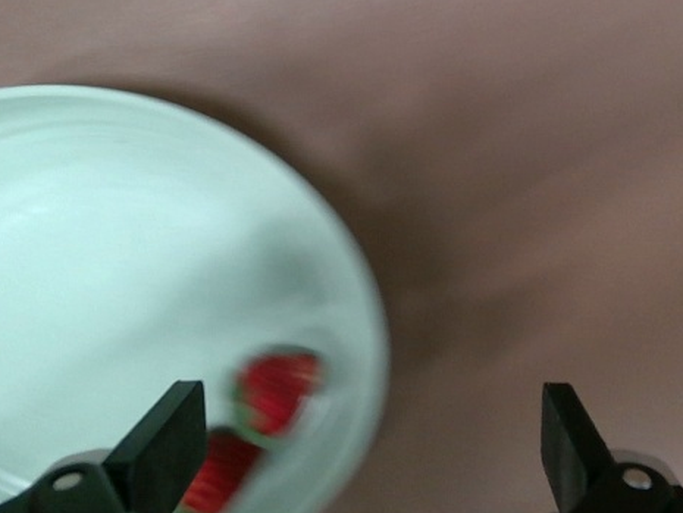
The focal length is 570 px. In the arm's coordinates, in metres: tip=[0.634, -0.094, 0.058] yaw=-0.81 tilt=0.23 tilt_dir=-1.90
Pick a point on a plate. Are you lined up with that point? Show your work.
Plate: at (131, 250)
Where the gripper would land: (369, 317)
Gap right in the image ≈ -0.085 m
Gap up in the image ≈ 0.025 m
Image right, in the arm's axes = (cos(yaw), sin(yaw)) = (cos(-0.81), sin(-0.81)) = (0.689, -0.724)
Image up, in the arm's axes = (-sin(yaw), cos(yaw)) = (0.724, 0.689)
Move = gap right × image right + gap up × image up = -0.085 × (0.689, -0.724) + 0.025 × (0.724, 0.689) = (-0.040, 0.079) m
Target = tip + move = (0.634, -0.094) + (-0.040, 0.079) = (0.594, -0.015) m
Distance to move = √((-0.040)² + 0.079²) = 0.089 m
Lined up (within 0.02 m)? 0.089 ≥ 0.02, so no
